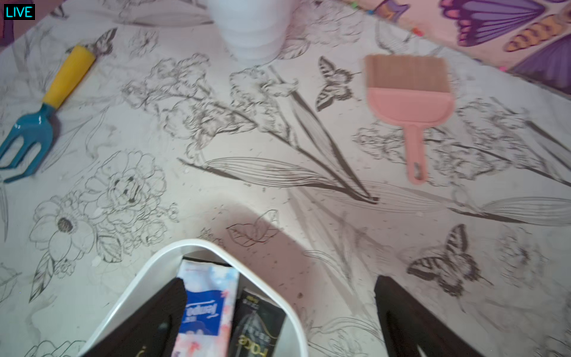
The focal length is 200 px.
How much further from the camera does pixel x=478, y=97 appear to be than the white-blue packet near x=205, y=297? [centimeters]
12.2
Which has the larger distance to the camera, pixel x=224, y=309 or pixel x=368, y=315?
pixel x=368, y=315
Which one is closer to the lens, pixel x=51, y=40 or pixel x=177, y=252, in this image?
pixel x=177, y=252
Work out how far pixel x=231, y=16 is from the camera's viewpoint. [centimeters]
25.0
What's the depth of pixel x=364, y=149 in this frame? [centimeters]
27.8
